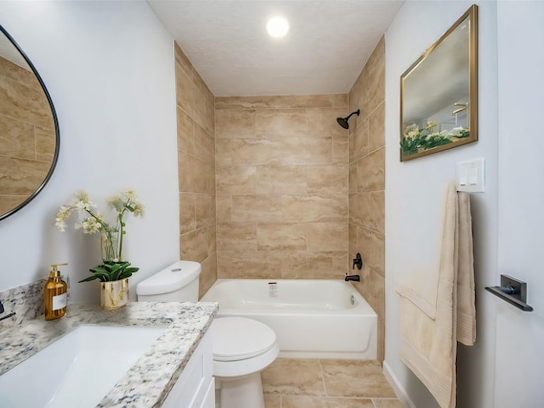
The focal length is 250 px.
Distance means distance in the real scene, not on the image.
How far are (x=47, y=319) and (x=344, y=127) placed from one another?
8.41 feet

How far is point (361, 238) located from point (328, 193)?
0.65 m

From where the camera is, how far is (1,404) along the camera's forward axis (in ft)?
1.93

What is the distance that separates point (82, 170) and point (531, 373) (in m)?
1.62

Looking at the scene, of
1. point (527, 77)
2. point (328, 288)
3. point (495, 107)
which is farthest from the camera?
point (328, 288)

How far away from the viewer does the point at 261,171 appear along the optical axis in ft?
9.04

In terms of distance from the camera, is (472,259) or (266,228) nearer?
(472,259)

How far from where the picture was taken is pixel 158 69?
1585mm

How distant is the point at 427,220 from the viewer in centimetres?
122

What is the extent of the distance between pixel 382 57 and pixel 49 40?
6.18 ft

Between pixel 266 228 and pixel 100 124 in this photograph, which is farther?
pixel 266 228

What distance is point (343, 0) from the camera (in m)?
1.42

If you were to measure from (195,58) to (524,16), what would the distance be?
2.05 m

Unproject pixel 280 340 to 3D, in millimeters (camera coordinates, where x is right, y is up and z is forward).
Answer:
(72, -1089, 1970)

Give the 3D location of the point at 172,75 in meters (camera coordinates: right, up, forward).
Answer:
(-0.70, 0.91, 1.78)

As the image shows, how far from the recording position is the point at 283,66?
216cm

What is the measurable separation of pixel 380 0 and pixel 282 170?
1.63m

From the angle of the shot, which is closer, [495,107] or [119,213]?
[495,107]

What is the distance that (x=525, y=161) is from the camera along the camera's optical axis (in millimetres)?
660

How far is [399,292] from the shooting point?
1283mm

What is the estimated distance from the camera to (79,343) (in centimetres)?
80

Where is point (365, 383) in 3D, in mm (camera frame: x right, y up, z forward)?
(659, -1259, 1717)

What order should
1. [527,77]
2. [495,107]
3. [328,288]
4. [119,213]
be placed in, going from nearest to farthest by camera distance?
[527,77] → [495,107] → [119,213] → [328,288]
